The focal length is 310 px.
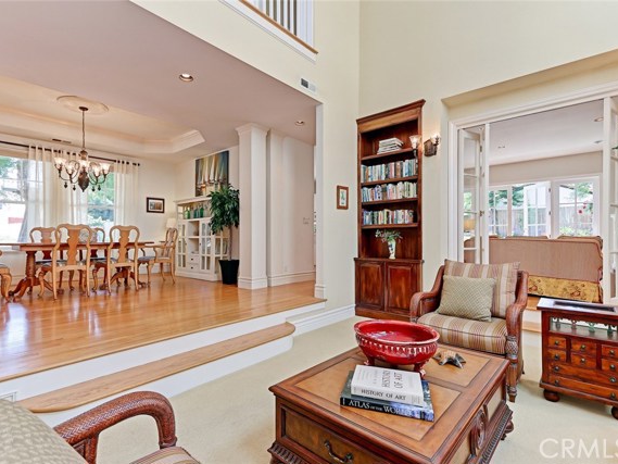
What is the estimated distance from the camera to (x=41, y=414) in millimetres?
1825

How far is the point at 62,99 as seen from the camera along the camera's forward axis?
15.5ft

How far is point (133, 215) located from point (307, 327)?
5360 millimetres

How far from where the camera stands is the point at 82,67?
10.3 ft

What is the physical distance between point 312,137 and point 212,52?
3.01 meters

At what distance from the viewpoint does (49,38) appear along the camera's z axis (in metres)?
2.67

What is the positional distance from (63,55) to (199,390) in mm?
3346

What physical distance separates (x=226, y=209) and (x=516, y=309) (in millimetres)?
4651

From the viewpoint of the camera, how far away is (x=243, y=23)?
3.25 meters

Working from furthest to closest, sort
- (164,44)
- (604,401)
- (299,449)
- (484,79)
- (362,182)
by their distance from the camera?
1. (362,182)
2. (484,79)
3. (164,44)
4. (604,401)
5. (299,449)

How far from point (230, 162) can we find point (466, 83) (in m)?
4.35

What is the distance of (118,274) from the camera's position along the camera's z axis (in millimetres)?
5124

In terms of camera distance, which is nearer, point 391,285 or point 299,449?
point 299,449

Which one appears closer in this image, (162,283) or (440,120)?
(440,120)

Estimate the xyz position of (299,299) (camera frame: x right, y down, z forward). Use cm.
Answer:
(-14, 90, 420)

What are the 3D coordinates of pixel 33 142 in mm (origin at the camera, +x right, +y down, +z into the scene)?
(-5257, -1695, 5716)

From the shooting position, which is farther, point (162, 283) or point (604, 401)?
point (162, 283)

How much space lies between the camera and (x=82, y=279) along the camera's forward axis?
4848mm

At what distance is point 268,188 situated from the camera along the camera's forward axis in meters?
5.45

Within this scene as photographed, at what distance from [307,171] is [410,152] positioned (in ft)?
7.78

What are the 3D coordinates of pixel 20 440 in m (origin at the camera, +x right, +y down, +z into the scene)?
(-0.49, 0.35, 0.51)

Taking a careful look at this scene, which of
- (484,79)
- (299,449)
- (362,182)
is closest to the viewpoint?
(299,449)

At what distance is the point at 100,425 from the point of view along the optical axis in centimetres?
98
